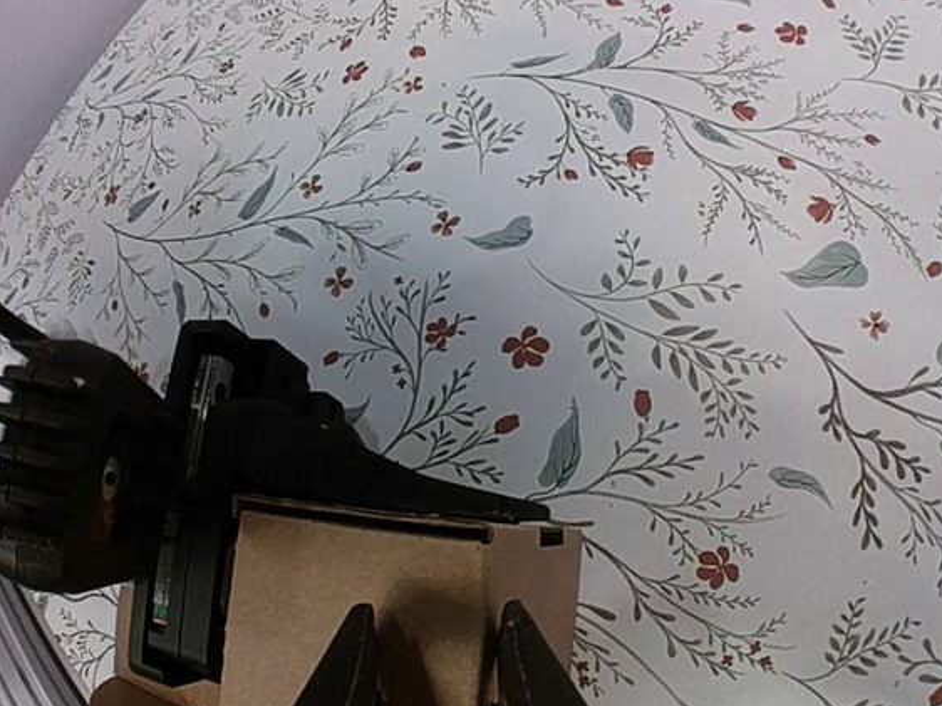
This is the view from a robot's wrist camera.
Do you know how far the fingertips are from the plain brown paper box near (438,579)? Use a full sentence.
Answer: The separation between the fingertips and the plain brown paper box near (438,579) measures 9 mm.
